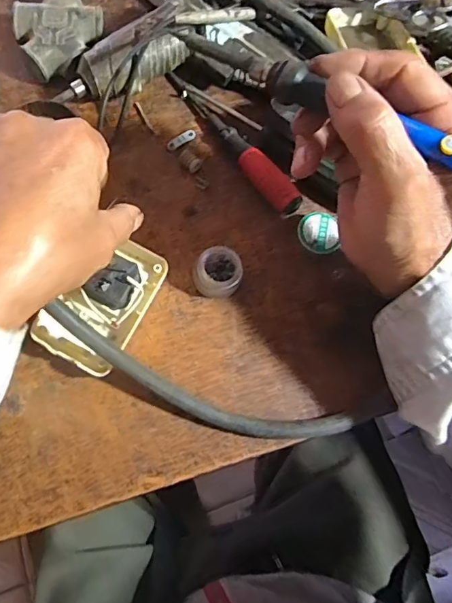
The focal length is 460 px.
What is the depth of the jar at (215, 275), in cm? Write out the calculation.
Opposite edges: (218, 246), (218, 298)
Actual size across the view ~ 3.7 cm
Apparent size = 298 - 246 = 52 px
Depth = focal length * actual size / apparent size = 460 * 3.7 / 52 = 32.7 cm
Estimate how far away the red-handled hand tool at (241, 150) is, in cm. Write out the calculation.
Opposite edges: (171, 73), (296, 211)
Actual size across the view ~ 14.5 cm
Apparent size = sqrt((296 - 171)**2 + (211 - 73)**2) = 186 px
Depth = focal length * actual size / apparent size = 460 * 14.5 / 186 = 35.9 cm
